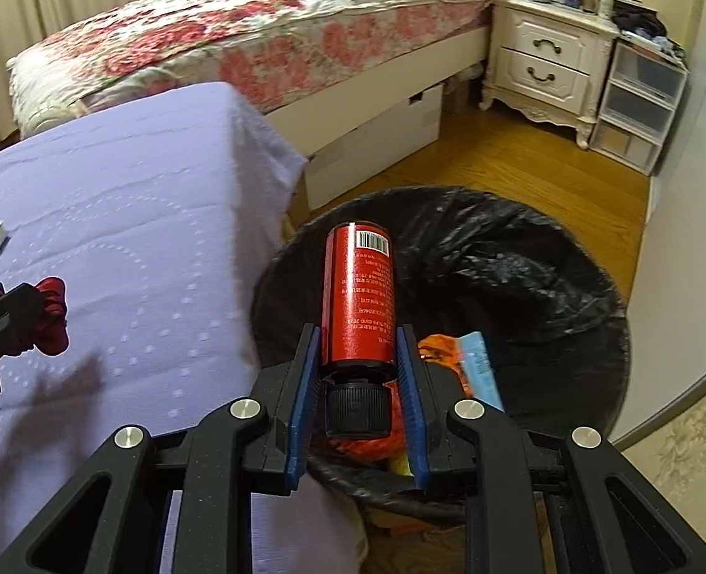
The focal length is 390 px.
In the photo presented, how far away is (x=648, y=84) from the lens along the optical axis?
3.401ft

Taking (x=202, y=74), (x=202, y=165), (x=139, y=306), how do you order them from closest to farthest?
(x=139, y=306)
(x=202, y=165)
(x=202, y=74)

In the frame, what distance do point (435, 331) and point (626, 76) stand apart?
151.5 cm

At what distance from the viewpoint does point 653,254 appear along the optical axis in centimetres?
83.0

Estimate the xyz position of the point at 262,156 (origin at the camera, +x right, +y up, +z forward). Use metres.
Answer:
(-0.089, 0.126, 0.354)

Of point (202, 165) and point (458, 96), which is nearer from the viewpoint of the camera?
point (202, 165)

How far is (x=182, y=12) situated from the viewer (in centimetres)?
71.7

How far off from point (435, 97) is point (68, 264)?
4.462 ft

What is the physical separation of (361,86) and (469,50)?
2.274 feet

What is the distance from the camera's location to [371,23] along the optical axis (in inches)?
32.57

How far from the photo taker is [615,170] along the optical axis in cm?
129.2

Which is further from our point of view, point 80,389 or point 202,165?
point 202,165

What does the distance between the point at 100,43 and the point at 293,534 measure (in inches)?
38.56

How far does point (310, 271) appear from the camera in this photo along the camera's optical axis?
0.311 metres

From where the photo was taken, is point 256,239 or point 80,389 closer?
point 80,389

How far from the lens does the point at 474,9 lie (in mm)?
1121

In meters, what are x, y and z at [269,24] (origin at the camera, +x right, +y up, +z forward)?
(-0.175, 0.531, 0.642)

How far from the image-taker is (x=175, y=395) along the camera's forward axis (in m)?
0.143

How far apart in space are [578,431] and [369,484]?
143 mm

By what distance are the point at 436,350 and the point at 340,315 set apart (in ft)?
0.778

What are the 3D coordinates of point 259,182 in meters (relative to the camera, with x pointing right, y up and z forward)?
(-0.084, 0.092, 0.328)

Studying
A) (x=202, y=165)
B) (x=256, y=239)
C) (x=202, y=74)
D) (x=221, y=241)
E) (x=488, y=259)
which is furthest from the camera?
(x=202, y=74)

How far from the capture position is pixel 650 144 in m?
1.182
